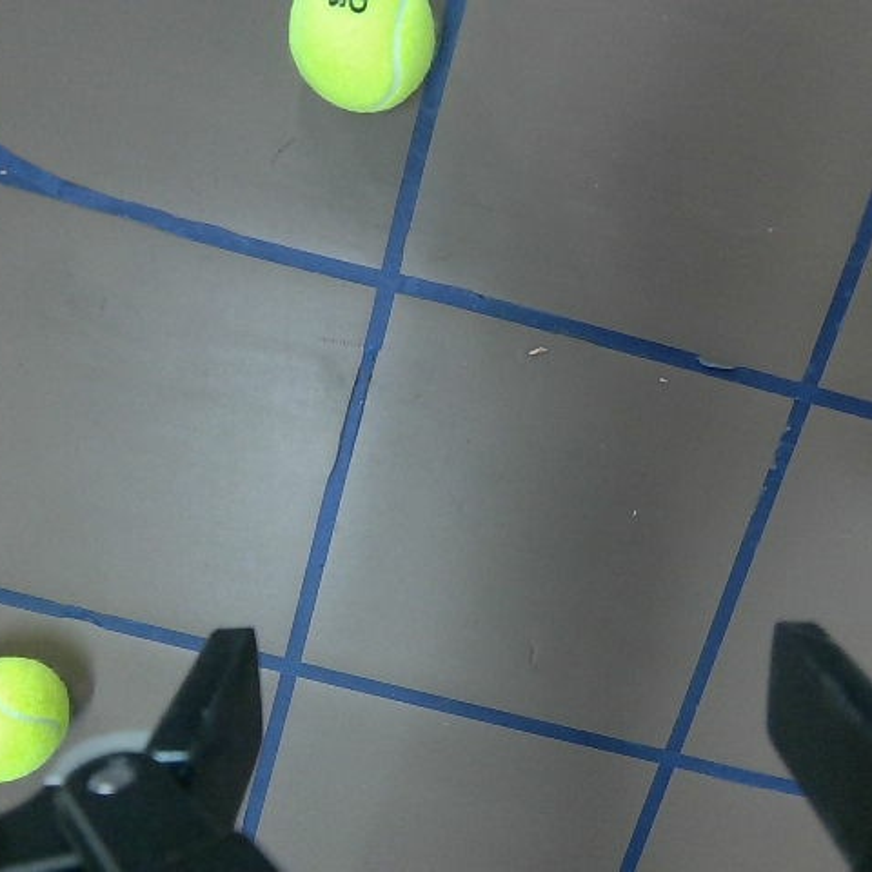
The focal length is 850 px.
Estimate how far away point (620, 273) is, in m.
0.457
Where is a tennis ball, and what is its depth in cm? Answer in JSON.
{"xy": [362, 53], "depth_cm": 37.8}
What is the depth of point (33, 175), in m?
0.445
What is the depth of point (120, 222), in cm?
45.0
